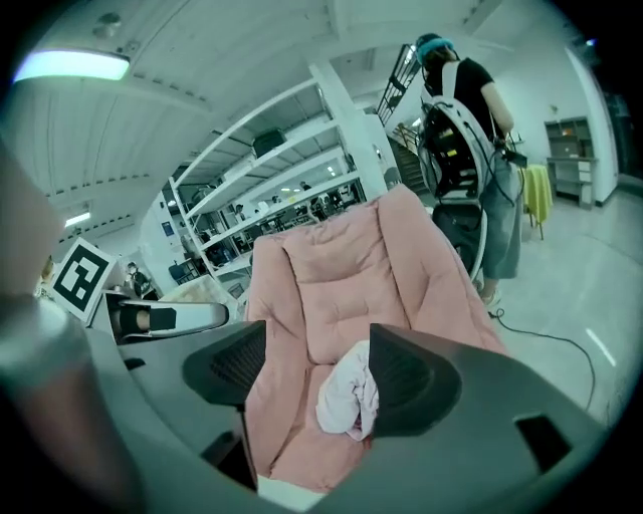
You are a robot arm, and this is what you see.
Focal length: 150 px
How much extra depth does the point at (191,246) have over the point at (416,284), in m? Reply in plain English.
Around 3.289 m deeper.
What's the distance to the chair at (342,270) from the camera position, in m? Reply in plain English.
Somewhere near 0.496 m.
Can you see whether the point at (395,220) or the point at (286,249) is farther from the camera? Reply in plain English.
It would be the point at (286,249).
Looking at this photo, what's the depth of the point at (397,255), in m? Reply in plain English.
About 0.415 m from the camera.
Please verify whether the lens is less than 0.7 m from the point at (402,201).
yes
